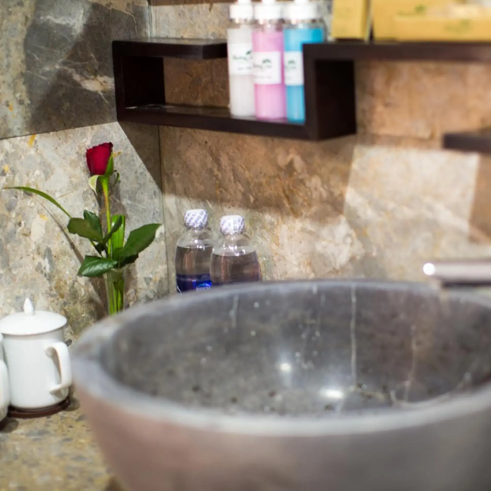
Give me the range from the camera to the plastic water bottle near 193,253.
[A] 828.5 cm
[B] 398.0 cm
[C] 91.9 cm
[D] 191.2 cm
D
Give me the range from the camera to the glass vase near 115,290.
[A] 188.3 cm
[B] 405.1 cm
A
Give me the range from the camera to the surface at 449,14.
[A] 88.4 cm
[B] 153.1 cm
B
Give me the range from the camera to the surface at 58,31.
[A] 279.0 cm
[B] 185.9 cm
B
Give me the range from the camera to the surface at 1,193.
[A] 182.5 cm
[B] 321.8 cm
A
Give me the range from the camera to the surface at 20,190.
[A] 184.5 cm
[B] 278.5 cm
A
